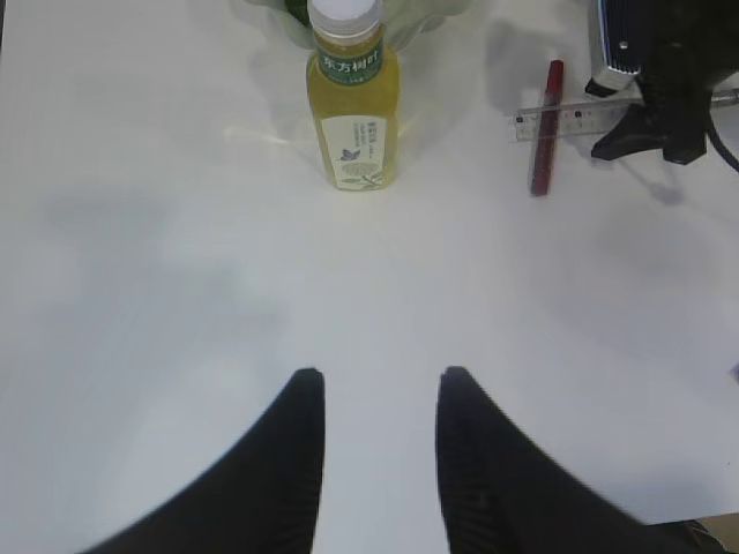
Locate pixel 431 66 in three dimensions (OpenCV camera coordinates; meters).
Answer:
(0.056, -0.176, 0.523)

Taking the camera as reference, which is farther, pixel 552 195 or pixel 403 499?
pixel 552 195

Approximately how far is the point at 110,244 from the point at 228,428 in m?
0.185

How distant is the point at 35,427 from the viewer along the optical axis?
1.445 ft

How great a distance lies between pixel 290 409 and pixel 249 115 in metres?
0.453

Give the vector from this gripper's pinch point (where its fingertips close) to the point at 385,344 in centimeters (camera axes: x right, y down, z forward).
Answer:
(1.0, 3.7, 33.1)

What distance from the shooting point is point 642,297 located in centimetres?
45.7

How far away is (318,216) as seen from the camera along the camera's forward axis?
48.4 centimetres

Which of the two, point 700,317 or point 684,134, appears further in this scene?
point 700,317

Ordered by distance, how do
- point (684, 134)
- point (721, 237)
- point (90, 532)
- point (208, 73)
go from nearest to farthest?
point (684, 134), point (90, 532), point (721, 237), point (208, 73)

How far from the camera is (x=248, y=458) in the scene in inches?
3.26

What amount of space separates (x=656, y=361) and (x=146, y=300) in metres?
0.408

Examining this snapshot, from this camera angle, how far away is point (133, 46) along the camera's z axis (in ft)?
1.760

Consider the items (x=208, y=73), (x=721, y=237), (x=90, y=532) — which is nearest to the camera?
(x=90, y=532)

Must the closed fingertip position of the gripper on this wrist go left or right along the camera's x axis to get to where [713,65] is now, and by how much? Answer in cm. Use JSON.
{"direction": "right", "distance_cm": 21.0}

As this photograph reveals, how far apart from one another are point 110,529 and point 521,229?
0.391 m

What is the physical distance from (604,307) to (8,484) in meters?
0.477

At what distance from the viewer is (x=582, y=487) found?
77 mm

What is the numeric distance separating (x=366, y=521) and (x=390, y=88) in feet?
1.002

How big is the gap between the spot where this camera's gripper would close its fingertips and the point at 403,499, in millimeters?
333

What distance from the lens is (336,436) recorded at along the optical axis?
0.433 metres

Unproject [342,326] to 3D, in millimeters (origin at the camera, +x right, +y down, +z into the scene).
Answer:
(-23, 55, 456)

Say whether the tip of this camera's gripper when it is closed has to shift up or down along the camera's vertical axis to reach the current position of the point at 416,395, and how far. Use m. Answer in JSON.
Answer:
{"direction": "down", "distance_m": 0.074}

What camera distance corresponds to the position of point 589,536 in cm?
6.4

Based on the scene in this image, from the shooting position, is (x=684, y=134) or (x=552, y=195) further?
(x=552, y=195)

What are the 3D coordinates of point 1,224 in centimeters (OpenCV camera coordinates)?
(-31.4, -2.9, 48.8)

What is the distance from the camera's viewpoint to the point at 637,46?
364 millimetres
